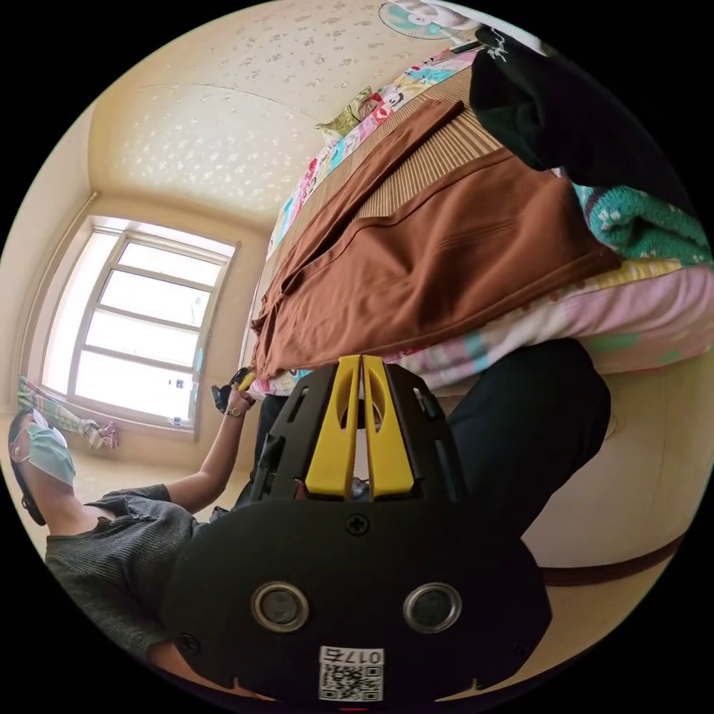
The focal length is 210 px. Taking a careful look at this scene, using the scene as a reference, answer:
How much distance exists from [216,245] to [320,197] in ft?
5.57

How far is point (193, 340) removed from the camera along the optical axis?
5.233 feet

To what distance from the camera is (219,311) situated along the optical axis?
5.375 feet

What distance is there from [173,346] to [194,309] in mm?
407

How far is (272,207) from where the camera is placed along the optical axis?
5.151ft

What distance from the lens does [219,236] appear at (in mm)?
1607

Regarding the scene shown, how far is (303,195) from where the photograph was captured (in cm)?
101.0

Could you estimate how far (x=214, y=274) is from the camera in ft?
5.81

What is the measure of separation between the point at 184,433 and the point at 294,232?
5.728 ft

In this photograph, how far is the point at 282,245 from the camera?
1011 mm

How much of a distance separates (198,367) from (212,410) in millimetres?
393

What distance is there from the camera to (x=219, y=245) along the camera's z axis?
1.66 meters

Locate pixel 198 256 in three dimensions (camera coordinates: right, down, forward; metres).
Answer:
(-1.663, -1.151, 1.639)

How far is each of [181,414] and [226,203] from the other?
6.631 ft

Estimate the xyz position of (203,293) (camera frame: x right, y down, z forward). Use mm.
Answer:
(-1527, -721, 1683)

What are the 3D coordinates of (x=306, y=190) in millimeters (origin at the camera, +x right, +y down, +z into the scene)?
(-308, -1085, 997)

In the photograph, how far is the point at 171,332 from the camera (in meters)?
1.47

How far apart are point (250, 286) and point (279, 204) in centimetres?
85.3
